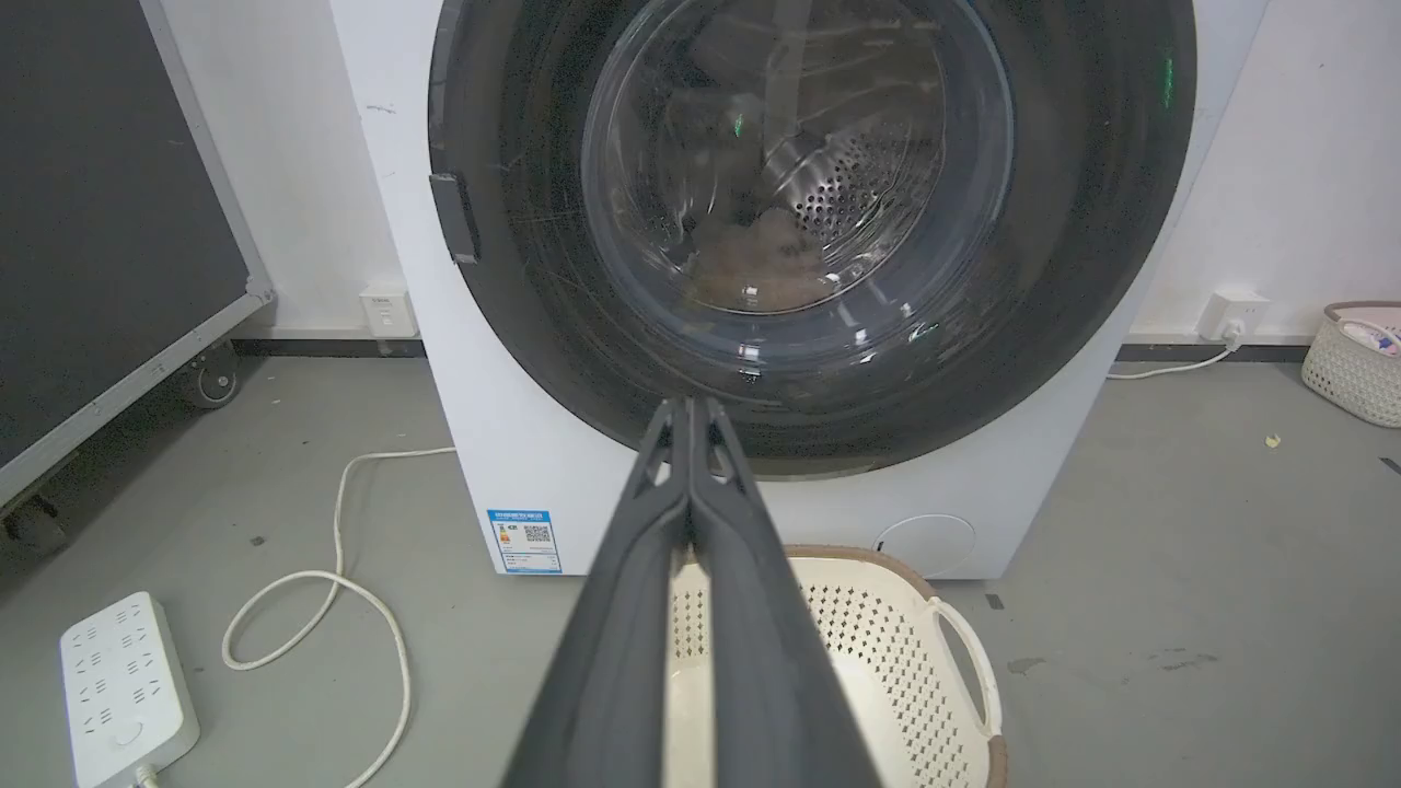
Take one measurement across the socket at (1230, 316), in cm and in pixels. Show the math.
Physical size ~ 11.1 cm
Edge pixels: (1202, 316), (1263, 316)
Size in pixels = 1263 - 1202 = 61 px
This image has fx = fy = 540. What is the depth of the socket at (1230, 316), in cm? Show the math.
Depth = focal length * physical size / size in pixels = 540 * 11.1 / 61 = 98.3 cm
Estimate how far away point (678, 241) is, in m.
0.448
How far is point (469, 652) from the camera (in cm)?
59.3
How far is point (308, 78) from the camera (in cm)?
83.2
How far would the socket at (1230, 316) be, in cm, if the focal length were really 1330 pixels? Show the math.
Depth = focal length * physical size / size in pixels = 1330 * 11.1 / 61 = 242.0 cm
